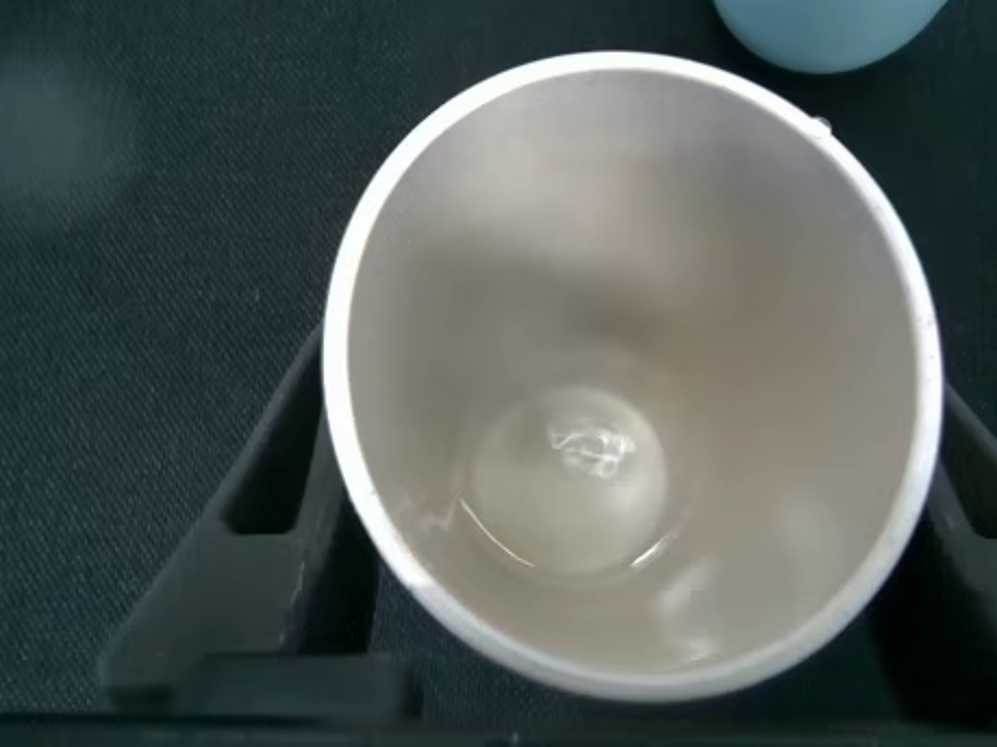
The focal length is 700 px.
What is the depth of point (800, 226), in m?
0.09
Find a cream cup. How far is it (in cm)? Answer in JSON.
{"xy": [726, 226], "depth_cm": 10.3}
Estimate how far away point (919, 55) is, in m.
0.21
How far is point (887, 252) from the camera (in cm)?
8.1
